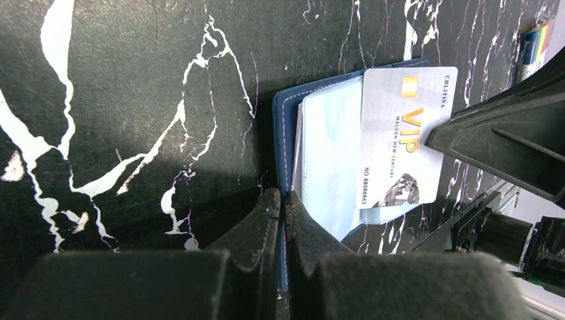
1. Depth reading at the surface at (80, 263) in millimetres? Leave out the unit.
33
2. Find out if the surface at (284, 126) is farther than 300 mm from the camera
No
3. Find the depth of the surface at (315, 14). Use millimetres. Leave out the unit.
144
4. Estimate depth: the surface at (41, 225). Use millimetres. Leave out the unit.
90
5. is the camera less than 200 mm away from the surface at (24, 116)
Yes
